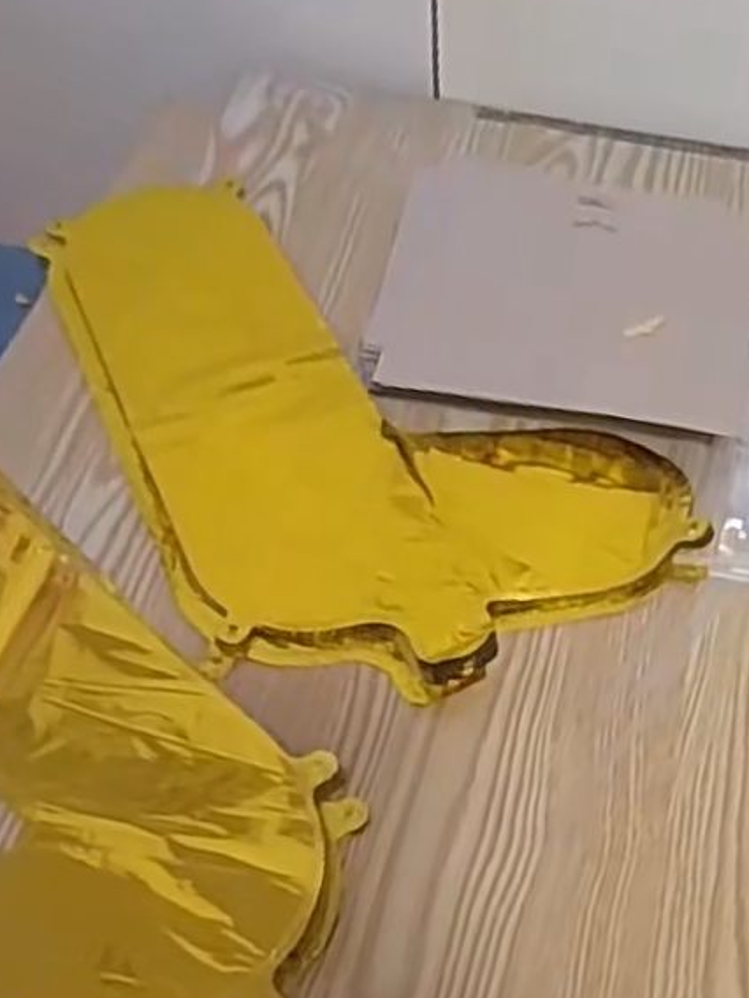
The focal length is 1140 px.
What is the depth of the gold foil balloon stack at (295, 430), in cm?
61.4
